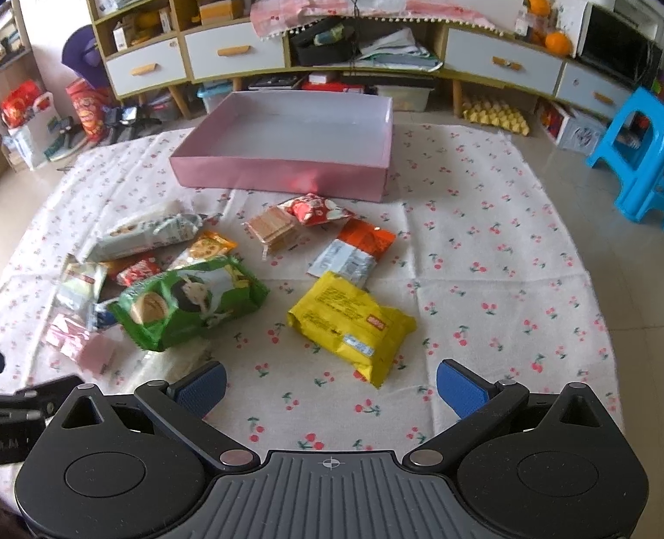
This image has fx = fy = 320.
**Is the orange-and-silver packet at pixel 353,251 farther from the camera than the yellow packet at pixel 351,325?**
yes

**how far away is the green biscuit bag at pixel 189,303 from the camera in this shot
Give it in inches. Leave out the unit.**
8.3

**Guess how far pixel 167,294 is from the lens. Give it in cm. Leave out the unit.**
21.0

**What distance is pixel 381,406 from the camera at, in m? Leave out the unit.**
0.216

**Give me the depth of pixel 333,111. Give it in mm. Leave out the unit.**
454

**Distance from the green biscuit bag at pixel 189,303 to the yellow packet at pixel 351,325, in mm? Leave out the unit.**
119

